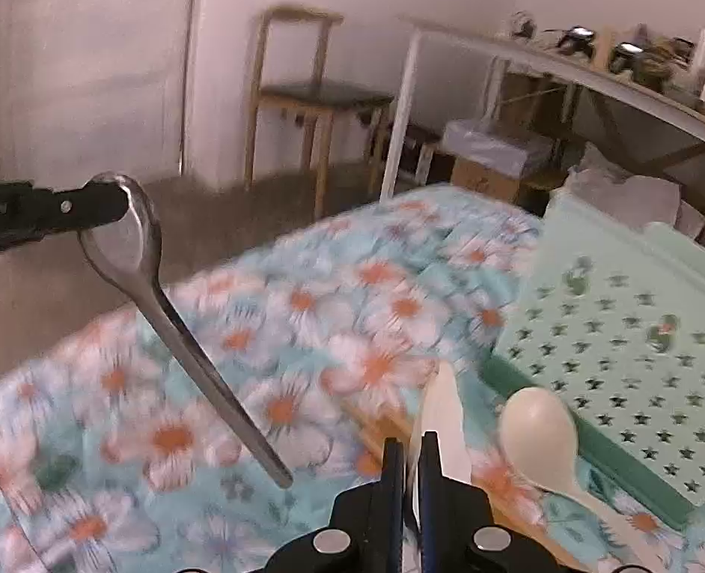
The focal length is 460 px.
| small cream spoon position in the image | [543, 440] |
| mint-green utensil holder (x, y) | [652, 347] |
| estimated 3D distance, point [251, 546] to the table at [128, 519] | 6.5 centimeters |
